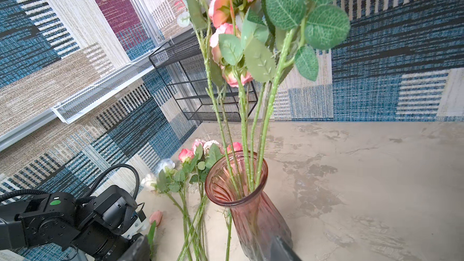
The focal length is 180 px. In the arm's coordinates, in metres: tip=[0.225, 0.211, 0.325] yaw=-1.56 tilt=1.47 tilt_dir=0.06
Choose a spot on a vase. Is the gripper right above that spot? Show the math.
Vase: at (258, 220)
Where the gripper would land: below the picture
Offset right in the picture ≈ 0.013 m
Offset up in the picture ≈ 0.119 m
Picture right, in the arm's axes = (cos(yaw), sin(yaw)) = (cos(-1.56), sin(-1.56)) = (0.011, -1.000)
Picture up, in the arm's axes = (-sin(yaw), cos(yaw)) = (1.000, 0.011)
Move = offset right × picture right + offset up × picture up = 0.013 × (0.011, -1.000) + 0.119 × (1.000, 0.011) = (0.119, -0.012) m
Target = tip + move = (0.225, 0.211) + (0.119, -0.012) = (0.344, 0.199) m
Length of the move = √(0.119² + (-0.012)²) = 0.120 m
Lined up (within 0.02 m)? 0.120 ≥ 0.02, so no
